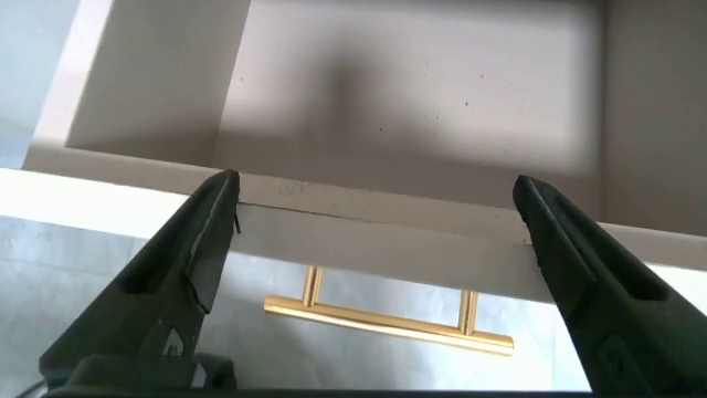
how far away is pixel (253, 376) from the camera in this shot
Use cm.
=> approximately 62.6 cm
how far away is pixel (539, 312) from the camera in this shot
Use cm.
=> approximately 59.7 cm
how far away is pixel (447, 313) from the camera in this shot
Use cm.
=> approximately 63.8 cm
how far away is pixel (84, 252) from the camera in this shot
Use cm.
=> approximately 70.8 cm
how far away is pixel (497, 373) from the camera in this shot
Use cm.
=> approximately 58.5 cm
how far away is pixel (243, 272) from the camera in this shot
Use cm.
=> approximately 66.8 cm
